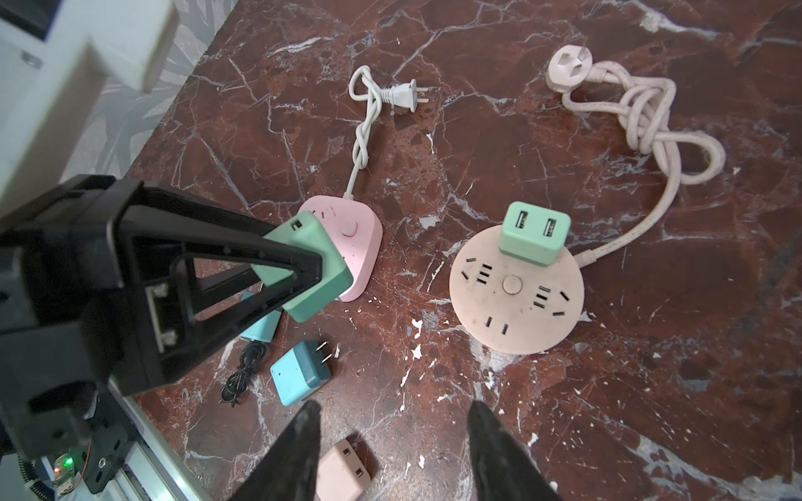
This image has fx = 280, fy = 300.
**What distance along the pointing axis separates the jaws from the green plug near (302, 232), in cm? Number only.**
8

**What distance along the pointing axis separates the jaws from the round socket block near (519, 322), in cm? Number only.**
11

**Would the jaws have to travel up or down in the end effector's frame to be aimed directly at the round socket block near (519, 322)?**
down

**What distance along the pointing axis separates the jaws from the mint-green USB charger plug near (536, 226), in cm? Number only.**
12

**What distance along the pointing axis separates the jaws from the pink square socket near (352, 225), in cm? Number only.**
21

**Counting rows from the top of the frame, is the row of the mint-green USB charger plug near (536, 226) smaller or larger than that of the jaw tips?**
smaller

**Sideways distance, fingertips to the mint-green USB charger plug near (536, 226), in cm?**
right by 10

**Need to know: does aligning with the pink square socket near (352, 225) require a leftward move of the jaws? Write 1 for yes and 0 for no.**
1

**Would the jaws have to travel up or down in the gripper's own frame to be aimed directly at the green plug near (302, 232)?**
up

